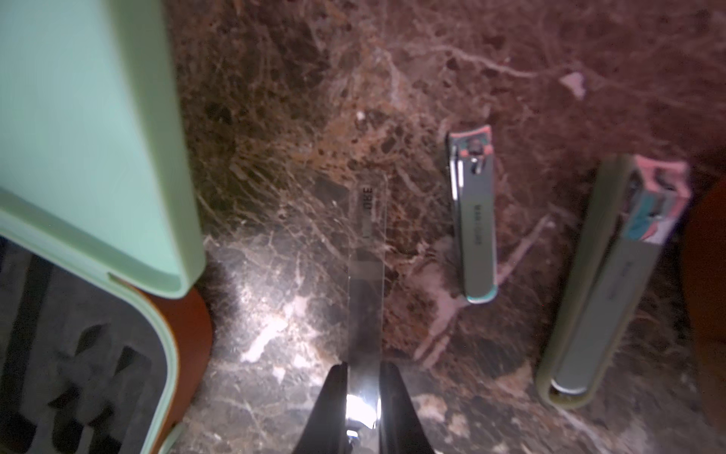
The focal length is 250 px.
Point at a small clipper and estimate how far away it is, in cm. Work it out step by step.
Position in the image: (641, 193)
Edges: (576, 406), (652, 159)
Apparent size = √((652 − 576)² + (406 − 159)²) = 258 px
Real size ≈ 8.4 cm
Distance from the camera = focal length × real size ÷ apparent size = 250 × 8.4 ÷ 258 = 8.1 cm
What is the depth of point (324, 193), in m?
0.09
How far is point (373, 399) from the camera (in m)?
0.10
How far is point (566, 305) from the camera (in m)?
0.09
